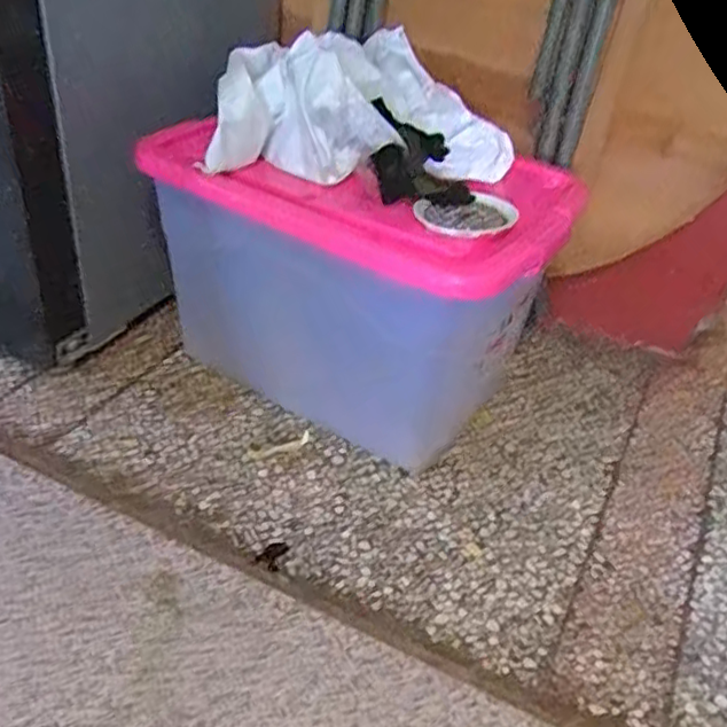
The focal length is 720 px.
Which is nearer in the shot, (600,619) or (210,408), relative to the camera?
(600,619)

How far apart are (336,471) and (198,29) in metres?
0.654

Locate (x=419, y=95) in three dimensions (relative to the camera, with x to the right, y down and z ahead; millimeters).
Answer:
(94, -451, 1217)

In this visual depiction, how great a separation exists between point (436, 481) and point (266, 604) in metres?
0.338

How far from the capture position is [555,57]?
1.235m

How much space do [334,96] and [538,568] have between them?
0.727 metres

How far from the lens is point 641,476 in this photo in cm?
120.5

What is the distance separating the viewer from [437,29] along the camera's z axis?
4.416 feet

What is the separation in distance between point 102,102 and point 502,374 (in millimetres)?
833

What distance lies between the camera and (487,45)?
4.446 ft

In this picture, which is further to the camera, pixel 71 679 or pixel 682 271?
pixel 682 271

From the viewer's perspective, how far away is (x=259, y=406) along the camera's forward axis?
1.243 m

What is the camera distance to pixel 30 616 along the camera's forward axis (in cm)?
88.6

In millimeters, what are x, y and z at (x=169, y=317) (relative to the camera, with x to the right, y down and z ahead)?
(-364, -87, 1352)

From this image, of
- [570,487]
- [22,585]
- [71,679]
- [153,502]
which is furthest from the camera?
[570,487]

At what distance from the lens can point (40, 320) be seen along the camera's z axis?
1.248 m

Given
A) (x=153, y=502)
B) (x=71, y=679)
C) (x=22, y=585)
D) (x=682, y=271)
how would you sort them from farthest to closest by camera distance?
(x=682, y=271) > (x=153, y=502) > (x=22, y=585) > (x=71, y=679)

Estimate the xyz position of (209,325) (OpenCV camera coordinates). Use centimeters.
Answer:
(-27.3, -6.8, 128.0)

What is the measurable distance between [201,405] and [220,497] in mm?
207

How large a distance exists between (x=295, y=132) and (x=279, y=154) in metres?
0.043

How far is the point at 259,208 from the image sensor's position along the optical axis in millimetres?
1046

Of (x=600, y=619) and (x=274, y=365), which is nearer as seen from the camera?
(x=600, y=619)

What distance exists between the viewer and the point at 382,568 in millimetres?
1007
